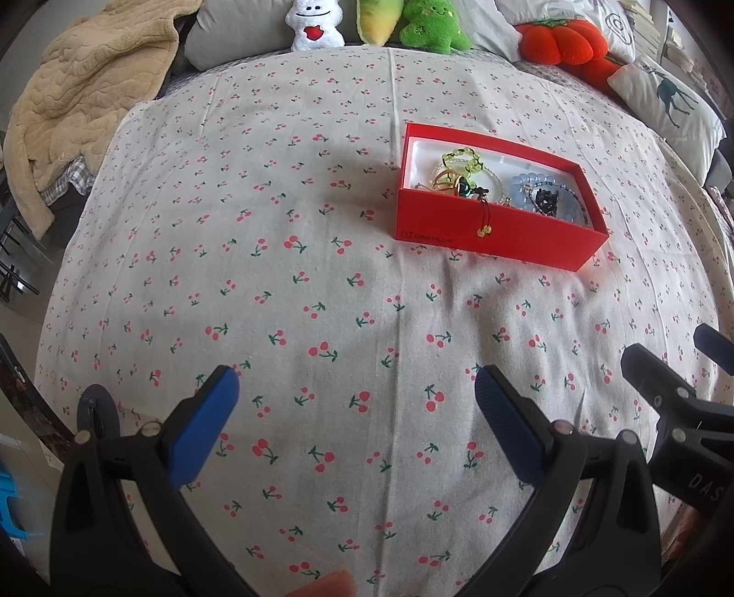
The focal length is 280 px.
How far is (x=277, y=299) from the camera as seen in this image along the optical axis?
0.20m

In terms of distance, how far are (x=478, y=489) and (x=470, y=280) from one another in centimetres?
14.8

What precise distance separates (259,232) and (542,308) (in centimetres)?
23.6

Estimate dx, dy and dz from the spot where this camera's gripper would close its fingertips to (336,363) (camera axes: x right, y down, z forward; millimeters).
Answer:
(-11, 12, 45)

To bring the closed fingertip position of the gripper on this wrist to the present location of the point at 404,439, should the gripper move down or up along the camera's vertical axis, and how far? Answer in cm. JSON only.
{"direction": "down", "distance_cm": 5.2}

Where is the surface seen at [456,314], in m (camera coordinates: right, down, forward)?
(0.072, 0.018, 0.190)

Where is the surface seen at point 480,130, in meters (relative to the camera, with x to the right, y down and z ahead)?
(0.152, -0.193, 0.281)

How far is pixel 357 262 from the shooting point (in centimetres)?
20.6

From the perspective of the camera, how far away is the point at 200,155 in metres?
0.30

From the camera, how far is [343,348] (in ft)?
0.59

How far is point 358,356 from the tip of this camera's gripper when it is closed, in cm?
4.7

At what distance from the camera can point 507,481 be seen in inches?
4.89

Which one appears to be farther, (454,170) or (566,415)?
(454,170)

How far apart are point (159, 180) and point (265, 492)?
14.82 inches

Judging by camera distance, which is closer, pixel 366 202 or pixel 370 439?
pixel 370 439

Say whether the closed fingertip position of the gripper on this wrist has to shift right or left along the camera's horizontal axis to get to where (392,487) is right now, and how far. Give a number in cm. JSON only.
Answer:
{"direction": "right", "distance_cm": 2.2}

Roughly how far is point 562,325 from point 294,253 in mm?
218

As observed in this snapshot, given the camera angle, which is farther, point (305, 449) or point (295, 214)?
point (295, 214)

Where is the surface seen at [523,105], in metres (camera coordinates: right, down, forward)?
(0.259, -0.282, 0.308)

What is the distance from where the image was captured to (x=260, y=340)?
18.2 cm

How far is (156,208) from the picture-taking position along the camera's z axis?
0.26 meters

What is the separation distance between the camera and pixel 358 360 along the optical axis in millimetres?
175

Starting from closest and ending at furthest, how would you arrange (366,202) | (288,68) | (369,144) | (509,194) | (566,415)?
1. (566,415)
2. (509,194)
3. (366,202)
4. (369,144)
5. (288,68)

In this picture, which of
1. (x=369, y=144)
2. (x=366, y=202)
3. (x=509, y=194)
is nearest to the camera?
(x=509, y=194)

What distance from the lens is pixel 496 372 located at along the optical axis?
0.09 meters

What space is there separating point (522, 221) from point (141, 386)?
317mm

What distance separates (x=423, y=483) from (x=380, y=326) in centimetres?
10.5
